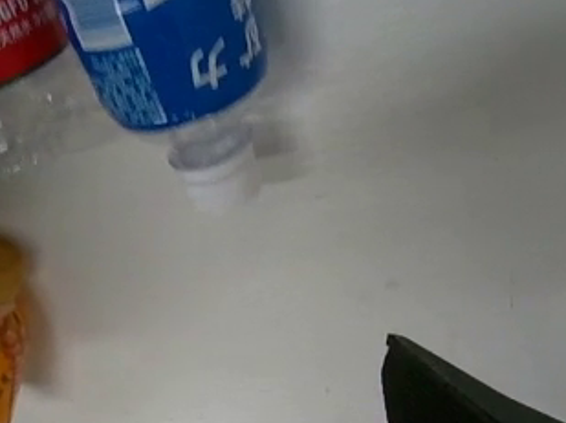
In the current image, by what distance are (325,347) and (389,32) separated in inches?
6.39

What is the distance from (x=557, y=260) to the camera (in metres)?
0.30

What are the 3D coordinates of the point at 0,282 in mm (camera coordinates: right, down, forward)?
(-143, 36, 349)

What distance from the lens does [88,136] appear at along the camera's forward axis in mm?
320

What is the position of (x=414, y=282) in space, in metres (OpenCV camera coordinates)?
(0.057, 0.032, 0.324)

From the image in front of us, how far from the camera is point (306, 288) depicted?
0.34 m

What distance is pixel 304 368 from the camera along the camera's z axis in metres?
0.37

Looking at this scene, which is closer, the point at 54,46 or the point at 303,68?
the point at 54,46

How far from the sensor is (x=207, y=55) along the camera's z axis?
0.23 m

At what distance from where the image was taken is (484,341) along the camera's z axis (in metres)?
0.33

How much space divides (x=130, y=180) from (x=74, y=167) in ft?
0.10

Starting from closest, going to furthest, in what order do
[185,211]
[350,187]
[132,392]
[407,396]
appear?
[407,396] → [350,187] → [185,211] → [132,392]

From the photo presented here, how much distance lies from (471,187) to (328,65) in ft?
0.24

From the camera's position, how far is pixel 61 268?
37.2 cm

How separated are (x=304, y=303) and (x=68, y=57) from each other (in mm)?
158

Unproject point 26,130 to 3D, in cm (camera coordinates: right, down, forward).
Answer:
(-9.7, -3.1, 26.4)

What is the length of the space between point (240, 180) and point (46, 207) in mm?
131

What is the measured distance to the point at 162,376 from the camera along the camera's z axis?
15.89 inches

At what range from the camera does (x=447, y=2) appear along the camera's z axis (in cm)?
25.5

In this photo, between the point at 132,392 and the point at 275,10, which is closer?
the point at 275,10

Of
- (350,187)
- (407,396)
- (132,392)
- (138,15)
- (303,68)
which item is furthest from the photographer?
(132,392)

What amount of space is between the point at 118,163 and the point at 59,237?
63 millimetres

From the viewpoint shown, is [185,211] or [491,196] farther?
[185,211]
